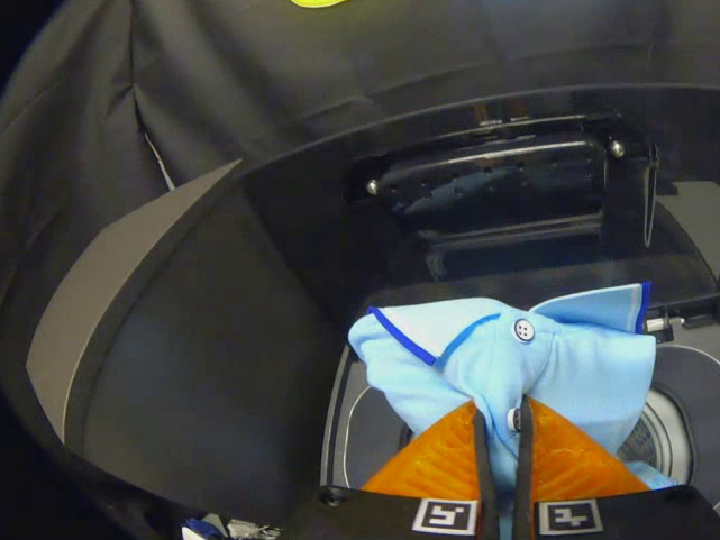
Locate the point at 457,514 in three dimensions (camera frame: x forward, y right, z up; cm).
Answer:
(6.4, 1.4, -6.5)

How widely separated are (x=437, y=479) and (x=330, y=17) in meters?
0.831

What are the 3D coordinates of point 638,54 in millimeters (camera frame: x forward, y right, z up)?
(391, 448, 462)

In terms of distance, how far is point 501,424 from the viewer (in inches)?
4.58

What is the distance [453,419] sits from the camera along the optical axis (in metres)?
0.122

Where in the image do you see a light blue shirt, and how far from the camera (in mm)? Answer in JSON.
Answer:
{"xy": [513, 371], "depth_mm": 131}

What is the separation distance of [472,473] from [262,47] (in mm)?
894

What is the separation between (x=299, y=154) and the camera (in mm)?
233

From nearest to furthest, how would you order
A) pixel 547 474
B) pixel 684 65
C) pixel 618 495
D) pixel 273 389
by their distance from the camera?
pixel 618 495 → pixel 547 474 → pixel 273 389 → pixel 684 65

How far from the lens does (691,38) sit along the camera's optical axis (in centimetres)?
30.6

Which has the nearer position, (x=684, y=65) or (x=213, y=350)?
(x=213, y=350)

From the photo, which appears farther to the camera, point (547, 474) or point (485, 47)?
point (485, 47)

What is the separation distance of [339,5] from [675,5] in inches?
26.26

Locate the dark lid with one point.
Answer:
[502,197]

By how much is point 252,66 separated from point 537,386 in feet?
2.881

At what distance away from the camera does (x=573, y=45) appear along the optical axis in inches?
17.44

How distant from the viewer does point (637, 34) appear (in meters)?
0.364

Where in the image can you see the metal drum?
(650, 438)

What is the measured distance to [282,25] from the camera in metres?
0.615

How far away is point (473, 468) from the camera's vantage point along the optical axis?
3.45 inches
